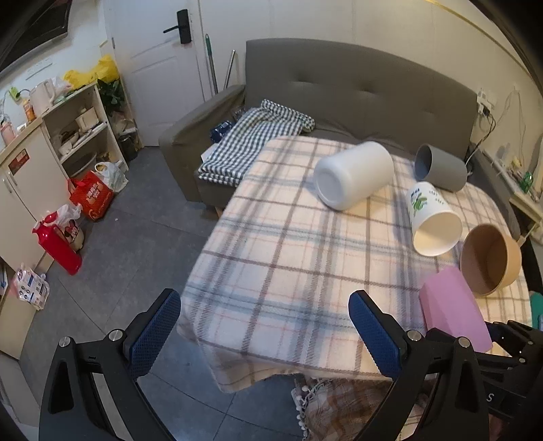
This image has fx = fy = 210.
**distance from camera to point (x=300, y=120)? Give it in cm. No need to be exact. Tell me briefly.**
The estimated depth of point (x=300, y=120) from the camera is 81 centimeters.

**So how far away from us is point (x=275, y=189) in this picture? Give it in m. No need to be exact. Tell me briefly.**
In this image, the depth of point (x=275, y=189) is roughly 0.29 meters.

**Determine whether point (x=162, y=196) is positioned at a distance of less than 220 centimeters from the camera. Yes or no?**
Yes.

